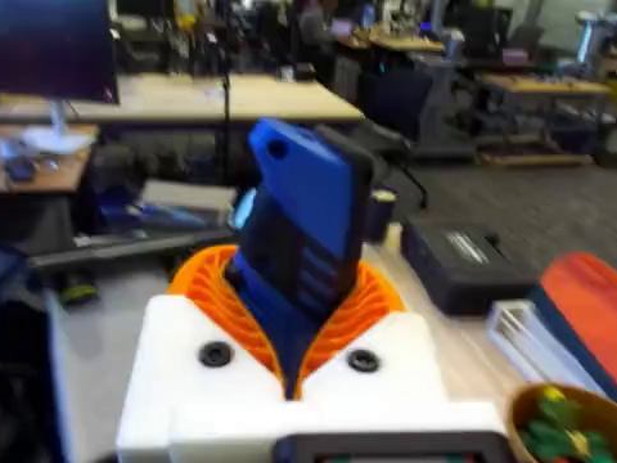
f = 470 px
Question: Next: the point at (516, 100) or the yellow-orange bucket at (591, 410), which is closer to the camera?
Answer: The yellow-orange bucket at (591, 410), I think.

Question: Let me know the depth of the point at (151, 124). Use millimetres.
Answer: The depth is 1908 millimetres.

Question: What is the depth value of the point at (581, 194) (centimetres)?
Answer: 373.2 centimetres, roughly.

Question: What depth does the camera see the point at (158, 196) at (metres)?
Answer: Somewhere near 1.166 metres.

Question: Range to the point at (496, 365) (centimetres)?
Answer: Approximately 66.2 centimetres.

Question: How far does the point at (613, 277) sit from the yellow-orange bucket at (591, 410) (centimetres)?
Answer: Looks like 19.5 centimetres.

